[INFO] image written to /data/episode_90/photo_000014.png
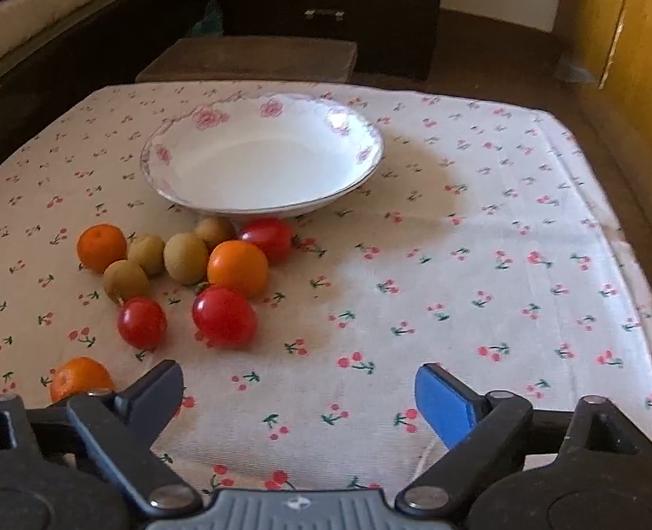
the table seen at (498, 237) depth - 298 mm
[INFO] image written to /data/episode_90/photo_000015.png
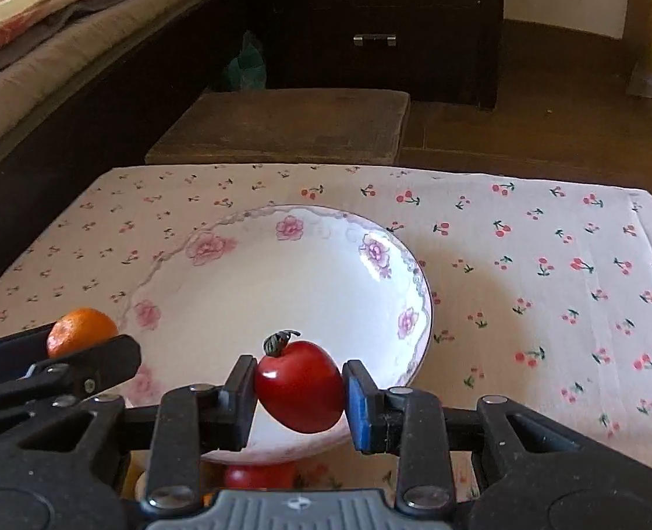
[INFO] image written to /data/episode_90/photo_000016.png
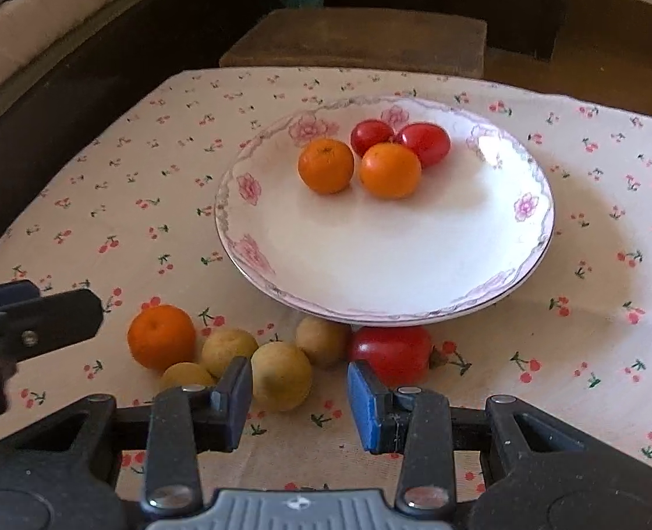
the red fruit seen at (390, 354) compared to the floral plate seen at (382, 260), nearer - The red fruit
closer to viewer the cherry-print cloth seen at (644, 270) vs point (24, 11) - The cherry-print cloth seen at (644, 270)
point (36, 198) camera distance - 308 mm
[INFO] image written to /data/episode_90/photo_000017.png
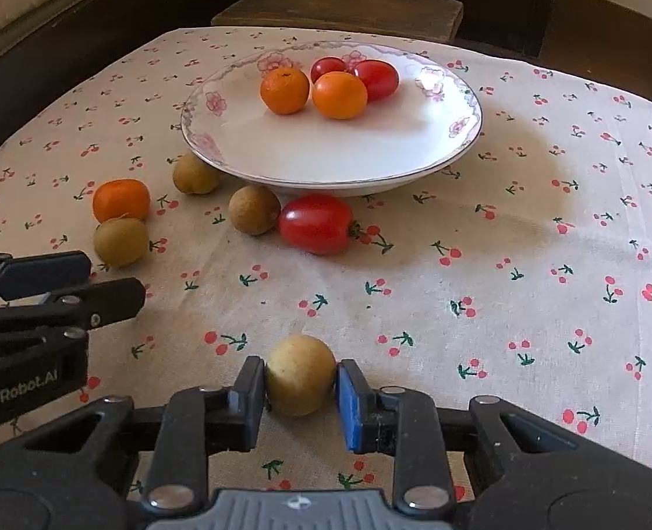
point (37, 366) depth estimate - 103 mm
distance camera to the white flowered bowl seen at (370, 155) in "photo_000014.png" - 318 mm
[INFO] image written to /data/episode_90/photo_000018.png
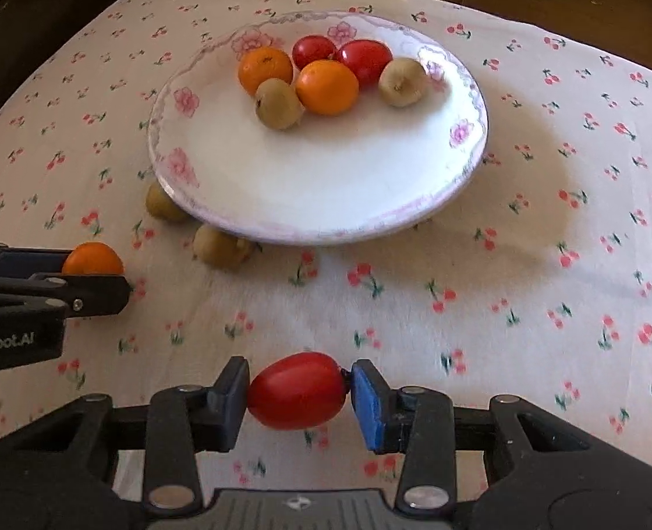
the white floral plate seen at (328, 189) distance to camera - 225 mm
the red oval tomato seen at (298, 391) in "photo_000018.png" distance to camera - 132 mm
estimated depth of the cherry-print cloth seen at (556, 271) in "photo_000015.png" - 272 mm
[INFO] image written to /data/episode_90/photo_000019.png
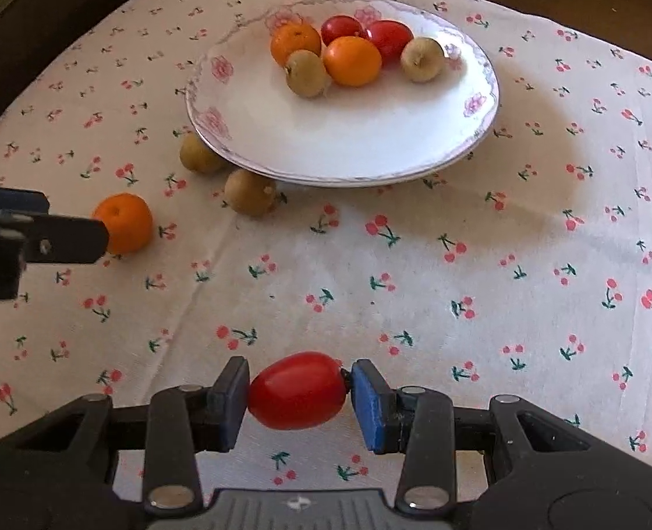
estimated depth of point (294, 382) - 133 mm
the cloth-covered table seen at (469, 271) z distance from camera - 208 mm
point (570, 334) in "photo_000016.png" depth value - 193 mm
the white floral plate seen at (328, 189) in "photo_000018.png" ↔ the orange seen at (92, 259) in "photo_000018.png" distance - 126 mm
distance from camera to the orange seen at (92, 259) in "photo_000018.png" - 193 mm
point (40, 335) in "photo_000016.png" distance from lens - 117 mm
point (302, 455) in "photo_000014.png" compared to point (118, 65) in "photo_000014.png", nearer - Point (302, 455) in "photo_000014.png"
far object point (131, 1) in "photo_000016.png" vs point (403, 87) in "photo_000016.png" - Point (131, 1) in "photo_000016.png"
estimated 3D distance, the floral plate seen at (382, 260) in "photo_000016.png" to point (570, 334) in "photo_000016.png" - 109 mm
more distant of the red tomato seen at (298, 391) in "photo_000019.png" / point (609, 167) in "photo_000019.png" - Point (609, 167) in "photo_000019.png"
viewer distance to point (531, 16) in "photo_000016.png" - 756 mm
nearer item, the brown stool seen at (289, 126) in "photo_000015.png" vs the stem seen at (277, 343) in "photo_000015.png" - The stem
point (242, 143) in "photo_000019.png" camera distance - 234 mm
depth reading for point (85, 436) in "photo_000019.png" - 67 mm
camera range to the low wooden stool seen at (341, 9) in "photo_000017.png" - 438 mm
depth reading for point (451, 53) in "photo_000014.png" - 1208 mm
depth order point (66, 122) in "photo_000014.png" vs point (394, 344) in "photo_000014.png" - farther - Point (66, 122) in "photo_000014.png"
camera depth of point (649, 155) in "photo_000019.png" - 234 mm
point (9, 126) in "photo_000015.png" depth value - 357 mm
